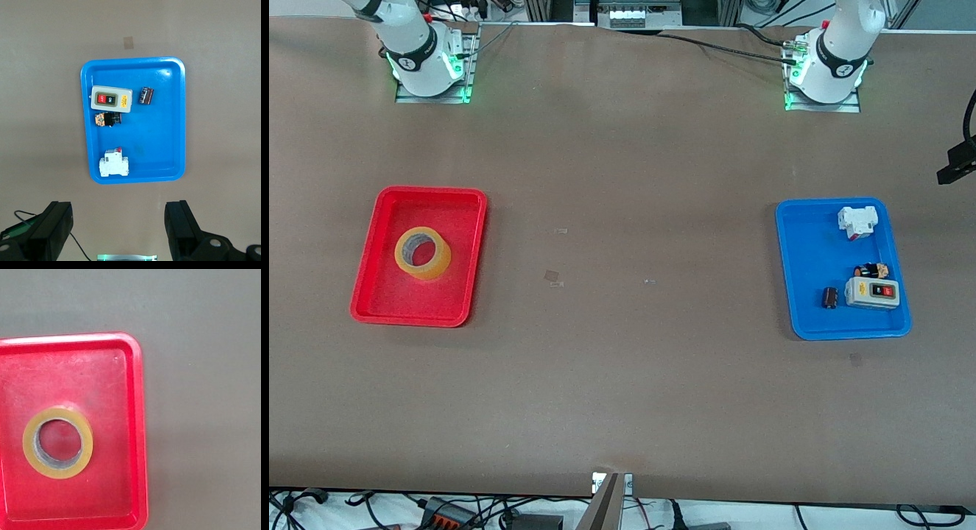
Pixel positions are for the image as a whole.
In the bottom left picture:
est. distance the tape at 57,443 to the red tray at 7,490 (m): 0.12
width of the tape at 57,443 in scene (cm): 11
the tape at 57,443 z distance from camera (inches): 25
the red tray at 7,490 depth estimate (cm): 66
